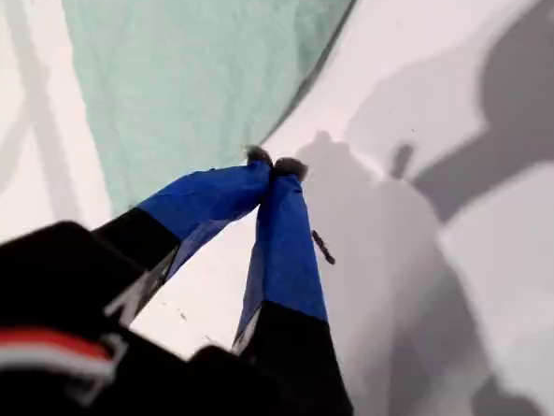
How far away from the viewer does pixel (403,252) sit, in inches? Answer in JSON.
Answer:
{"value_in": 7.0}
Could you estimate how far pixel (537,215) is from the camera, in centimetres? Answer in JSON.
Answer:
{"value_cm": 15.0}
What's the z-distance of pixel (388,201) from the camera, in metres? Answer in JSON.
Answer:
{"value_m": 0.179}
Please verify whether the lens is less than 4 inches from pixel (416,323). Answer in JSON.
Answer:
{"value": false}
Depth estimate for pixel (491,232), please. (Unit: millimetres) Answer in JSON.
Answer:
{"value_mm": 159}
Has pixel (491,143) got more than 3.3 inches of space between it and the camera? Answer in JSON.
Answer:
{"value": true}
